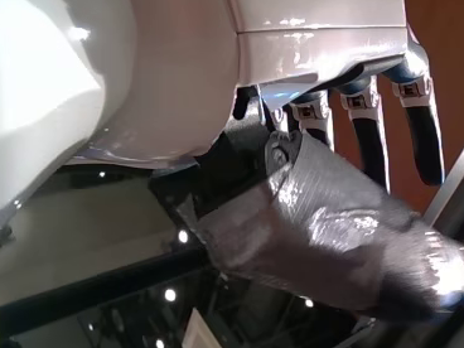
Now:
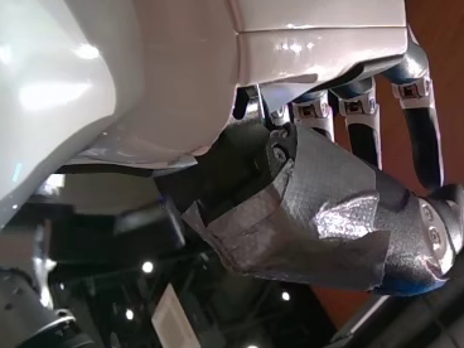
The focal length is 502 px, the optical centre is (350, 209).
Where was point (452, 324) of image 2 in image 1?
out of view
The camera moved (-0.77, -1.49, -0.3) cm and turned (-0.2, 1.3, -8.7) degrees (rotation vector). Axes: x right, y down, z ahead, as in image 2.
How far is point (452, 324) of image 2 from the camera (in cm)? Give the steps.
Match in image 1: out of view, so can't triangulate
Depth by eye ~ 251.7 cm
